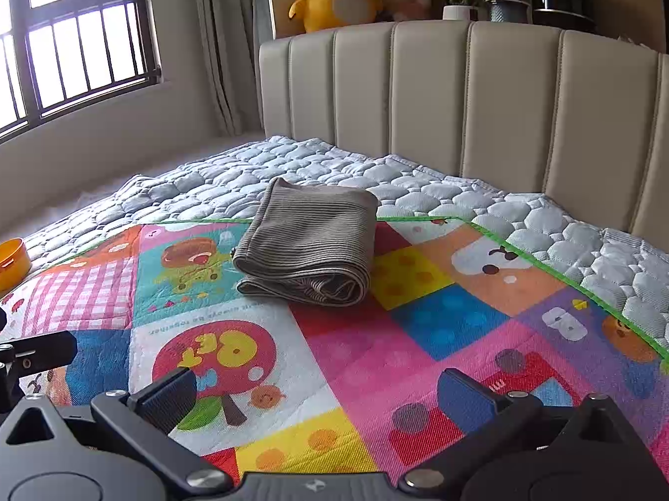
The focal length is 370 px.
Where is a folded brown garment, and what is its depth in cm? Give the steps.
Location: (308, 245)
Endpoints: (244, 233), (373, 251)
Span in the image = √((373 − 244)² + (251 − 233)²) = 130 px
Physical span ≈ 15.7 cm
Distance = focal length × physical span / span in the image = 370 × 15.7 / 130 = 44.7 cm
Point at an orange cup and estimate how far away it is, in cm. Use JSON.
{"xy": [4, 265], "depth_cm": 53.7}
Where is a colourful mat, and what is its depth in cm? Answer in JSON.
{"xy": [435, 344], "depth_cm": 35.1}
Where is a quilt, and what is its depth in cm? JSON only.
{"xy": [559, 240], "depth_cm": 48.7}
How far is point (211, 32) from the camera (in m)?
1.530
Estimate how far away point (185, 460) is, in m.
0.062
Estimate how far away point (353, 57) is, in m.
0.790
